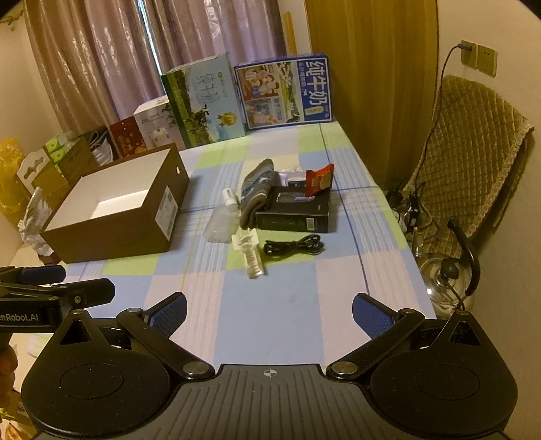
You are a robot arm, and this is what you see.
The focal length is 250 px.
Depth estimate for the spot at pixel (465, 328), please. (in m) A rough figure will do. Format: JSON
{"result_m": 0.07}
Is the spot at pixel (82, 319) or the spot at pixel (135, 196) the nearer one? Format: JSON
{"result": "spot at pixel (82, 319)"}
What's the depth to the spot at pixel (181, 317) (m)? A rough figure will do. Format: JSON
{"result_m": 0.12}
Would you say the spot at pixel (106, 258) is behind the spot at pixel (443, 113), depth-wise, from the camera's view? Format: JSON
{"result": false}
How much distance separates the camera from the spot at pixel (438, 128) (m)? A rough figure will do. Format: JSON
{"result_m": 0.72}
